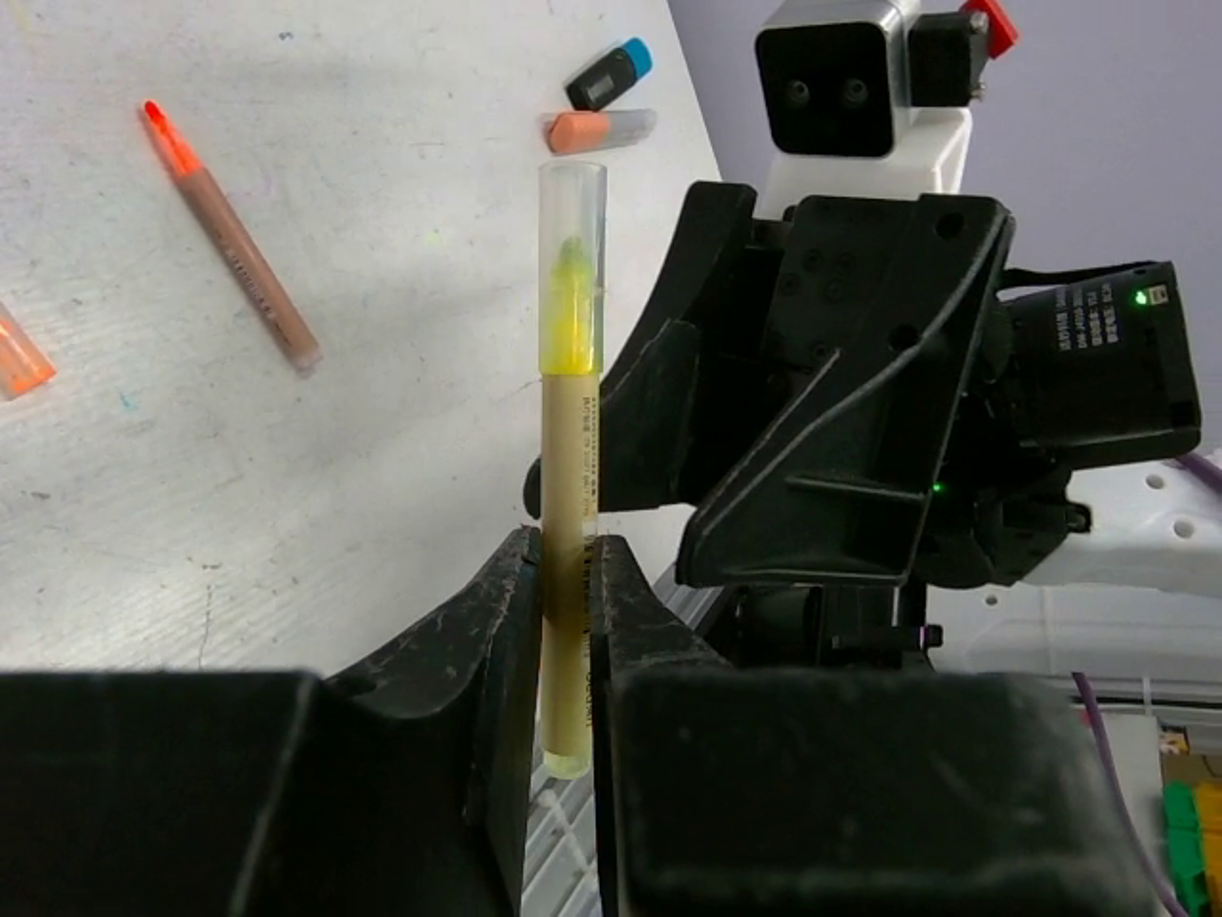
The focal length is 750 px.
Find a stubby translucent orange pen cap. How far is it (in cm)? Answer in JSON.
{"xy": [35, 373], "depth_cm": 22.5}
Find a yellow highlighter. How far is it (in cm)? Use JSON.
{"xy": [569, 186], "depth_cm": 13.5}
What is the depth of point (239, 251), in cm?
28.2
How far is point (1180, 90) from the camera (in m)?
0.538
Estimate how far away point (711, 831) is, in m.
0.030
